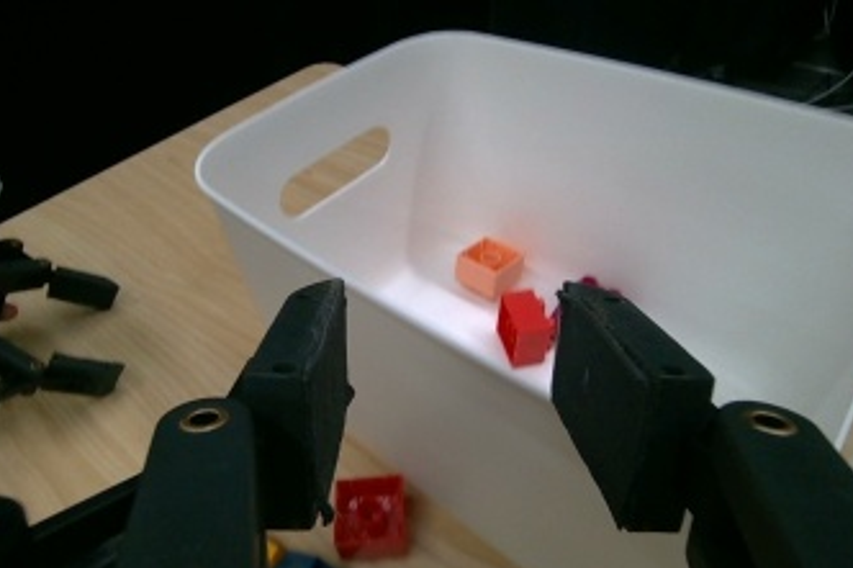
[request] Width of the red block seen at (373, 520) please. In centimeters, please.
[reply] 3.1 cm
